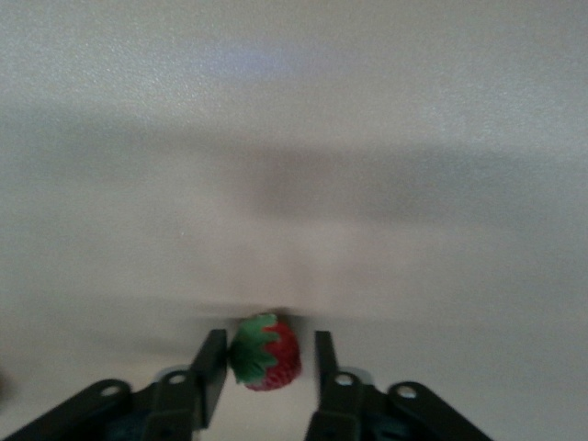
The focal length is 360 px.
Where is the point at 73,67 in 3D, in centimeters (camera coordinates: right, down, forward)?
(-8.6, -5.9, 13.5)

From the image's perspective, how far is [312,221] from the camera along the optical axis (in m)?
0.153

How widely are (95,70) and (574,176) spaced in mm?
201

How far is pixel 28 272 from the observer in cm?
15.6

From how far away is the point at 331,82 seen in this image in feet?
0.455

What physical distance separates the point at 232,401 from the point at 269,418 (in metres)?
0.021

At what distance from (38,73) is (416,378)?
21.3 centimetres

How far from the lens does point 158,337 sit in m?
0.167

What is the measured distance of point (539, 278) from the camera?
163mm

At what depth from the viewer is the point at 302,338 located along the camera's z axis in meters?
0.168

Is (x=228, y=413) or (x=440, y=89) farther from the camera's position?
(x=228, y=413)

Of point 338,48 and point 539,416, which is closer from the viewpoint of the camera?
point 338,48

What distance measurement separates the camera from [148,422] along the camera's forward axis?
90 mm

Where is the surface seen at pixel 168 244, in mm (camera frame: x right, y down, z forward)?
(-56, 10, 155)

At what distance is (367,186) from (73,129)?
12.1cm

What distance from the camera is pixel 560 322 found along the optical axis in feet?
0.555

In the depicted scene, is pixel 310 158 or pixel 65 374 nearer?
pixel 310 158
